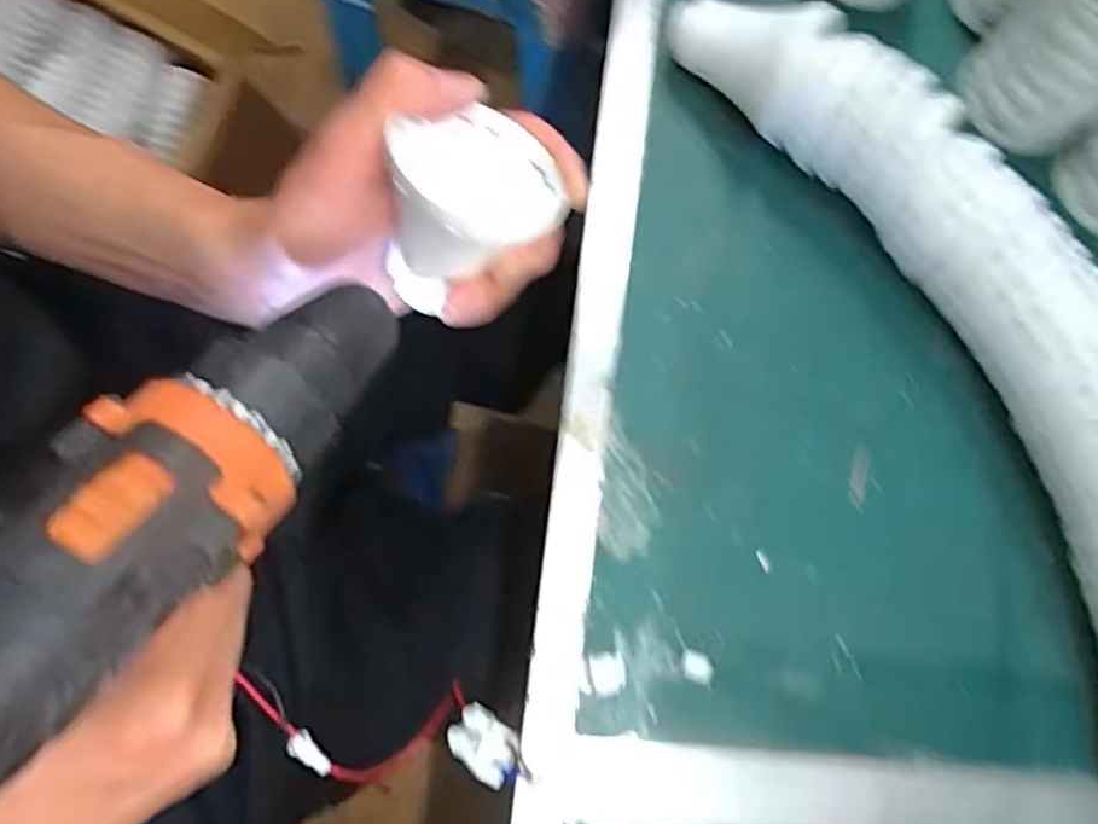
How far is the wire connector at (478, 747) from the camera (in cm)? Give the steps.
Edges: (451, 721), (517, 778)
Real size ≈ 3.8 cm
Apparent size = √((517 − 451)² + (778 − 721)²) = 87 px
Focal length ≈ 760 px
Depth = focal length × real size / apparent size = 760 × 3.8 / 87 = 33.2 cm
